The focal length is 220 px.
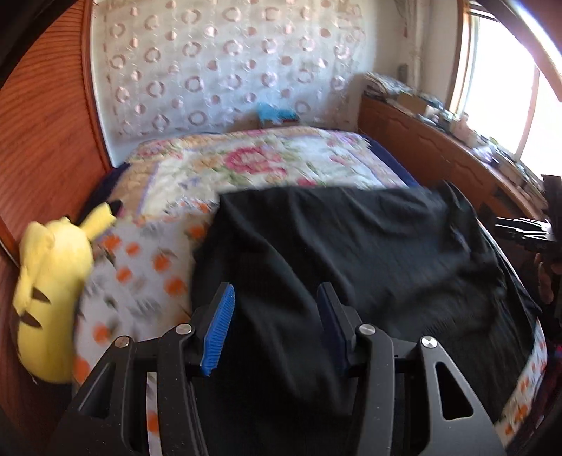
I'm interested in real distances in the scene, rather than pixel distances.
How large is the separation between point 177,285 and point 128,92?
1.948 m

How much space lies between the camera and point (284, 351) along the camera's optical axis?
0.148 meters

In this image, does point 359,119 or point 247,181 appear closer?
point 247,181

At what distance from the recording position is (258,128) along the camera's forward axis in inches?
68.94

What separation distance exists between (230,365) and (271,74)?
1932 millimetres

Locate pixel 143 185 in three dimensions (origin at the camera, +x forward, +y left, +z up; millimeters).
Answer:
(665, 477, 182)

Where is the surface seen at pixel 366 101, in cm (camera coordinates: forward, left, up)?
(164.7, -86.5, 128.3)

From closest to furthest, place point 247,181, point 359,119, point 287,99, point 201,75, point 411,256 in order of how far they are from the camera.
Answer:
1. point 411,256
2. point 247,181
3. point 201,75
4. point 287,99
5. point 359,119

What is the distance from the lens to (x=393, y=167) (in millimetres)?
1005

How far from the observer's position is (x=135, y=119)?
1389mm

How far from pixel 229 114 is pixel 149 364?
1929 millimetres

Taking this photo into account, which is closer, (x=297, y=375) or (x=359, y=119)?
(x=297, y=375)

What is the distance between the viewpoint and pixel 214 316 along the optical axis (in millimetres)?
85

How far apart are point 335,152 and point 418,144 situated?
839 millimetres

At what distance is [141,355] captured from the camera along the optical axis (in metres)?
0.062

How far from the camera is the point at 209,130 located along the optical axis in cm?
166.9

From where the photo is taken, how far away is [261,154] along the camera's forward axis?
946mm
